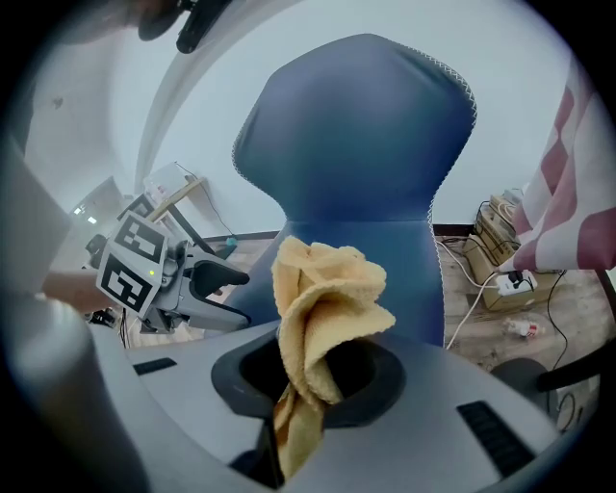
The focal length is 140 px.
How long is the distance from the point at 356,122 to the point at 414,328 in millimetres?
319

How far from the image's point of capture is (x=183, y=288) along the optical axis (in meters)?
0.14

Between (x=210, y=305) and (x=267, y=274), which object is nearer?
(x=210, y=305)

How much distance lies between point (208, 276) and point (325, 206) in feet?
0.92

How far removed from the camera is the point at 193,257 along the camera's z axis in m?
0.18

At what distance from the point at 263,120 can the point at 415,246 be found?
1.319 ft

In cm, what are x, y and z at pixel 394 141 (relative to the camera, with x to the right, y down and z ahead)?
(13.3, -17.0, 18.4)

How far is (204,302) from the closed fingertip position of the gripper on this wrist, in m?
0.13

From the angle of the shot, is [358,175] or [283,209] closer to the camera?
[358,175]

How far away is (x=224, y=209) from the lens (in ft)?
3.88

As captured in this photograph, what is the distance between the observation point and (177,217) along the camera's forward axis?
982mm

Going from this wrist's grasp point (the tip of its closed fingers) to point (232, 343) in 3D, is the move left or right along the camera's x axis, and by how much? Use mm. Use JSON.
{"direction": "left", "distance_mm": 33}

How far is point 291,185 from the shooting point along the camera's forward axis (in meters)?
0.33

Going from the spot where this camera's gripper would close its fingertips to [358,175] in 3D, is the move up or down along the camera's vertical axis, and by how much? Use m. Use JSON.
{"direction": "up", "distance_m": 0.191}

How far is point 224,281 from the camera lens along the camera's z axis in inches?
8.92

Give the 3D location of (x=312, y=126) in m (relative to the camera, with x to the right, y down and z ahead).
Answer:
(0.002, -0.230, 0.231)

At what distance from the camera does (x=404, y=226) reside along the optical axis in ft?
0.86

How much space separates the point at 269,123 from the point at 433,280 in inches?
16.59

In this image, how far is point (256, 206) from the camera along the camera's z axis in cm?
102.9

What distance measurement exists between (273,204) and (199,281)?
84.6 centimetres

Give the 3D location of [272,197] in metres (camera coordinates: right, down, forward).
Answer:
(-0.107, -0.137, 0.385)

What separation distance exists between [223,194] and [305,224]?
3.412ft

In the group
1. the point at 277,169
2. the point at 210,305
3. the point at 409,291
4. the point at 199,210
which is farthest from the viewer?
the point at 199,210

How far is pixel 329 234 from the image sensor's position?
0.33 meters

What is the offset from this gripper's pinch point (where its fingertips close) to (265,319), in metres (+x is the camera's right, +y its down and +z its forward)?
(-0.070, 0.067, 0.115)

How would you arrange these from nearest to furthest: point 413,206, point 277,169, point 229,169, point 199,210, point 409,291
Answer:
point 409,291
point 413,206
point 277,169
point 229,169
point 199,210
